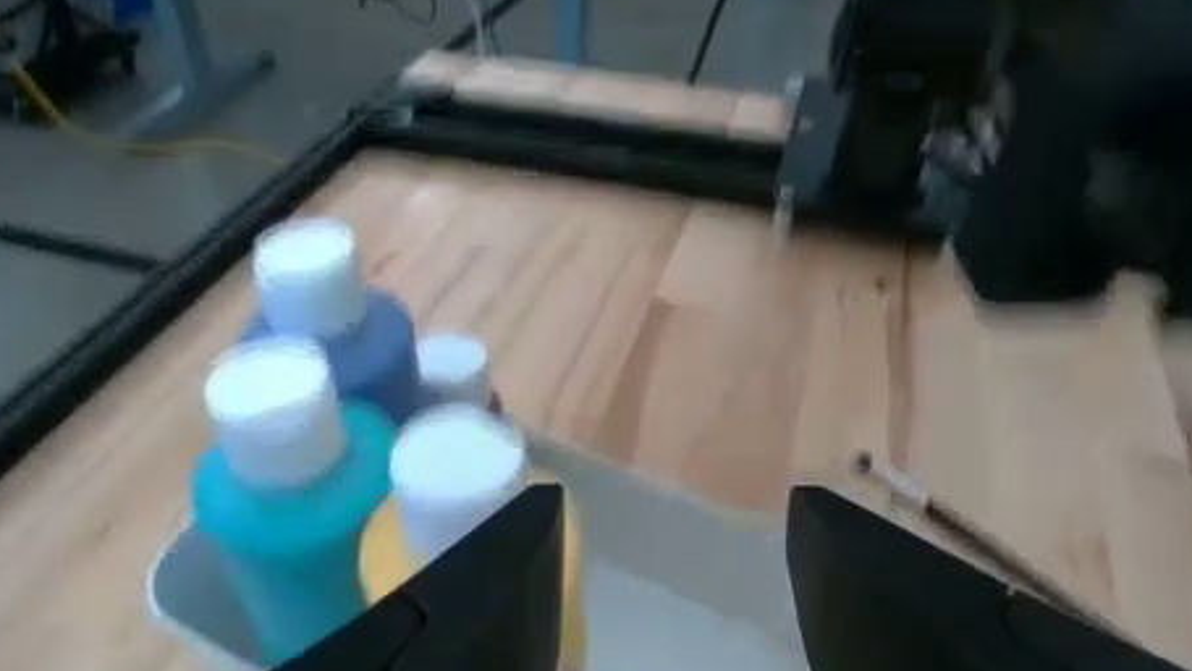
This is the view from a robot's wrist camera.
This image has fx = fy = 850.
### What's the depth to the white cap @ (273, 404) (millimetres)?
About 181 millimetres from the camera.

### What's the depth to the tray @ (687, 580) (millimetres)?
About 328 millimetres from the camera.

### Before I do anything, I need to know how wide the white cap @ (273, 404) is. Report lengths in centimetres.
I'd put it at 2.7 centimetres.

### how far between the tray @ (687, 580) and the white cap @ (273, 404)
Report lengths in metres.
Best guess: 0.193 metres.

